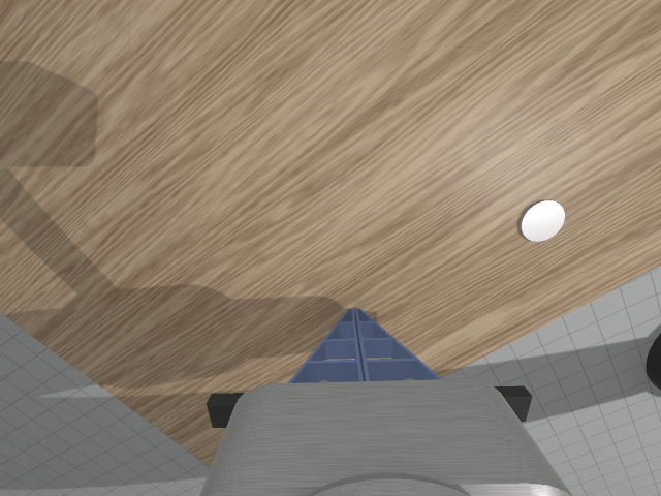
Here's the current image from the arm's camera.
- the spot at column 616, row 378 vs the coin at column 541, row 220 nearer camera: the coin at column 541, row 220
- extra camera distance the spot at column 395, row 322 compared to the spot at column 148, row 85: 0.049 m
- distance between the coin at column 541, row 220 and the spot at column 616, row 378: 0.153 m
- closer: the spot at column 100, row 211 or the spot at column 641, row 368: the spot at column 100, row 211
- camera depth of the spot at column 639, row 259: 0.165 m
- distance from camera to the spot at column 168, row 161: 0.144 m
